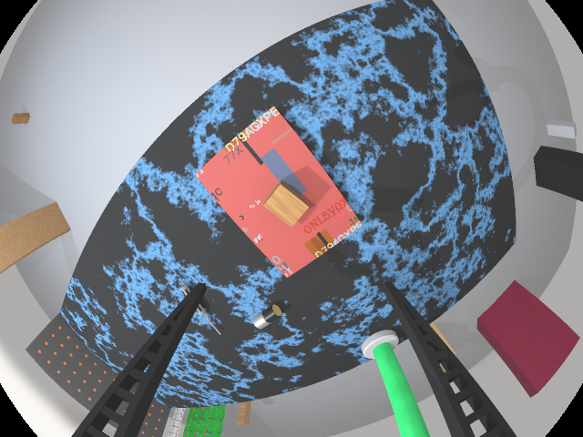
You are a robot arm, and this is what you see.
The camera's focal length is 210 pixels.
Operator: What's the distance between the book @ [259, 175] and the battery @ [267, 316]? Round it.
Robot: 23 cm
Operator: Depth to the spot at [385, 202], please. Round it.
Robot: 30 cm
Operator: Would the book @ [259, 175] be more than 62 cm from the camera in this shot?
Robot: no
